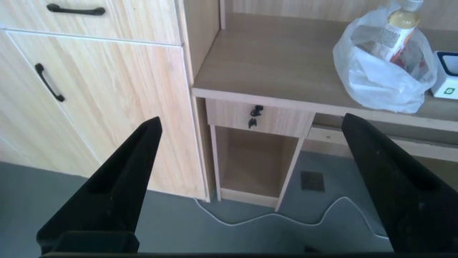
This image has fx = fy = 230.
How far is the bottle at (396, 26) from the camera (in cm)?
54.5
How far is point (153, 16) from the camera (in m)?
0.46
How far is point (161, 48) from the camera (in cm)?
51.1
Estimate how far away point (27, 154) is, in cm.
100.1
